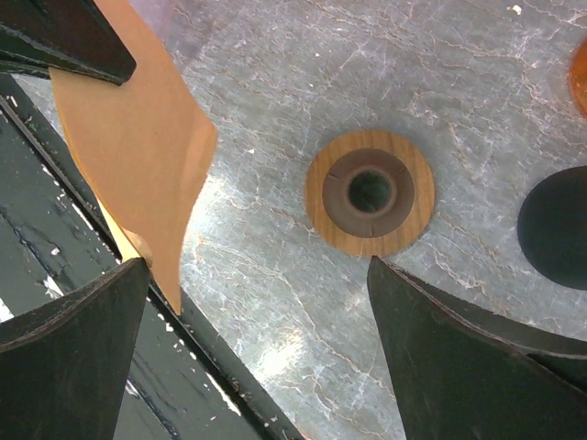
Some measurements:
**Question:** The surface at x=349, y=204 — depth?
**Answer:** 300 millimeters.

**Question:** Would the surface at x=193, y=258 be farther from the viewpoint than the surface at x=404, y=329?
**Answer:** Yes.

**Question:** What depth does the camera see the surface at x=434, y=145 at?
**Answer:** 322 millimeters.

**Question:** How far off is the surface at x=259, y=143 from the surface at x=349, y=204?
**Answer:** 96 millimeters.

**Question:** Give me the range from the camera to the surface at x=259, y=143.
**Answer:** 334 millimeters.

**Question:** Based on this photo, what's the distance between the surface at x=404, y=329 and the surface at x=193, y=258?
**Answer:** 252 millimeters.

**Question:** Looking at this photo, what's the depth of the surface at x=371, y=27?
**Answer:** 329 millimeters.

